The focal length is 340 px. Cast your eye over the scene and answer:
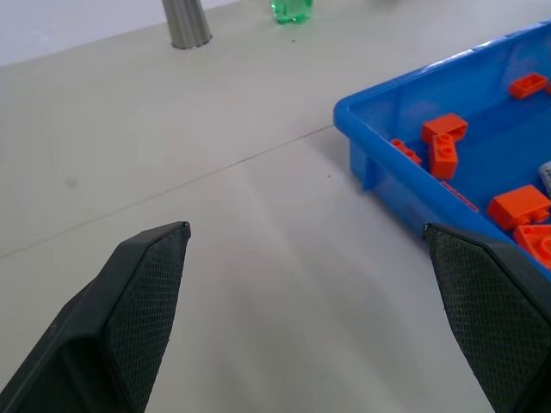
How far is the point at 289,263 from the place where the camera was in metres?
0.22

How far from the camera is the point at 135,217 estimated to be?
0.26m

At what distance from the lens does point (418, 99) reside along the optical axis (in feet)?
0.84

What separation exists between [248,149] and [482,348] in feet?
0.82

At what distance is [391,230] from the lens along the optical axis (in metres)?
0.23

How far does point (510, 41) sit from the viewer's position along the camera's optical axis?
264 mm

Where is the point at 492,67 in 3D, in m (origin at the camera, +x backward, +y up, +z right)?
(-0.273, 0.115, 0.181)

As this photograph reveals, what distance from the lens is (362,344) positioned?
0.563ft

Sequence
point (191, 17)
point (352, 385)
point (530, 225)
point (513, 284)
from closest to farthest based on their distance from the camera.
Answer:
point (513, 284) → point (352, 385) → point (530, 225) → point (191, 17)

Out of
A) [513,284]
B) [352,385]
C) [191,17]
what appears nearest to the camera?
[513,284]

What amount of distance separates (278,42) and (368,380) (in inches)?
16.92

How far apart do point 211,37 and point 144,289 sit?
1.642 feet

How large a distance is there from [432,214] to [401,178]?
0.088 ft

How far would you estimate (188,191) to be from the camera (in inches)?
10.83

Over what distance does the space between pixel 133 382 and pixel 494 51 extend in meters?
0.32

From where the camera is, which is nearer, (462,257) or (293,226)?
(462,257)

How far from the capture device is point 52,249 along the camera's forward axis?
250 millimetres

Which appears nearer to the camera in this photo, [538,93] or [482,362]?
[482,362]

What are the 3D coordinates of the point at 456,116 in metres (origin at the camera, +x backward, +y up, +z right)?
(-0.272, 0.075, 0.150)

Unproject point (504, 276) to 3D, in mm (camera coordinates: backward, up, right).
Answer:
(-66, -14, 46)

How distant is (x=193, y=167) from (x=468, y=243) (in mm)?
247

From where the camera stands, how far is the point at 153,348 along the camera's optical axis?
72 mm

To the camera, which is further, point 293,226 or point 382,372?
point 293,226
